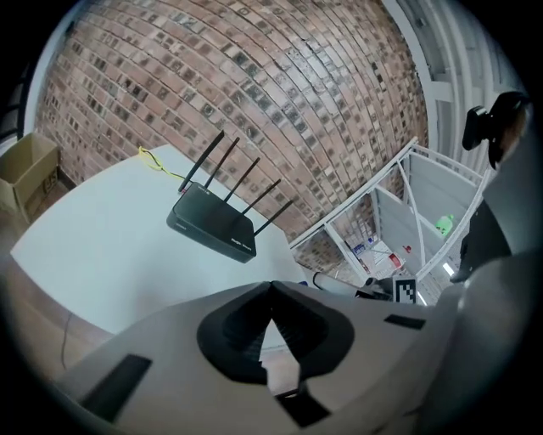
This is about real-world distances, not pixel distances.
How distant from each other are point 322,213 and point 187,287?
85.6cm

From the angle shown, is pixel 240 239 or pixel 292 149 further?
pixel 292 149

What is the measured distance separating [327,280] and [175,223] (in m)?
0.318

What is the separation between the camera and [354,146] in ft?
2.016

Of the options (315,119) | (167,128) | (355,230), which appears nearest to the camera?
(167,128)

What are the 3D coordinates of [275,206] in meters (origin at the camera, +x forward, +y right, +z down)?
(0.744, 0.022, -0.055)

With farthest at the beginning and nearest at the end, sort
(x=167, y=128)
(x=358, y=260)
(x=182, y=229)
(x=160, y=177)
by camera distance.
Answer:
(x=358, y=260)
(x=167, y=128)
(x=160, y=177)
(x=182, y=229)

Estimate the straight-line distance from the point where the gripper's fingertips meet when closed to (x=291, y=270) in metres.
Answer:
0.516

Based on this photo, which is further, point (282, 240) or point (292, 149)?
point (282, 240)

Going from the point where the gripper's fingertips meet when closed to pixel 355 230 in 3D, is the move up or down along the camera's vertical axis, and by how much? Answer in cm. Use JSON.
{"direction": "down", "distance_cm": 9.3}

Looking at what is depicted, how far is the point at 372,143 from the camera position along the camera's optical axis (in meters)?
0.615

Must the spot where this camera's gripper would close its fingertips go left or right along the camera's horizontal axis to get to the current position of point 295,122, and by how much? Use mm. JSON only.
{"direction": "right", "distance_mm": 101}

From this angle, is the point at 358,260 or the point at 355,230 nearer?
the point at 358,260

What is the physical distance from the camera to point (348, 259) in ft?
2.026

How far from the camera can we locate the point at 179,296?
171 mm

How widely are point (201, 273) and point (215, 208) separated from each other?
0.187 metres

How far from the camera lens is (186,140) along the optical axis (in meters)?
0.448

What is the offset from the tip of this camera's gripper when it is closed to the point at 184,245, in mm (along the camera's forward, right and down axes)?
(139, -202, 13)

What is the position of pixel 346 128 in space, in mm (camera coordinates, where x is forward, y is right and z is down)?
(548, 399, -463)

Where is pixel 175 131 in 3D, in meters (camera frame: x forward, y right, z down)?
(0.412, -0.412, -0.361)

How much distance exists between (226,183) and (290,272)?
1.725 feet

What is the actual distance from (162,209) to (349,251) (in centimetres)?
82.8

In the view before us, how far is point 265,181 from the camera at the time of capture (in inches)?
25.34

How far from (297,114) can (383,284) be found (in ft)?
2.172

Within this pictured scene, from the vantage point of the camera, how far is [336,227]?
1.003m

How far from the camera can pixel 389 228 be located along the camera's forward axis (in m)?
0.887

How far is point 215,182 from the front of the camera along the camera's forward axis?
1.843 feet
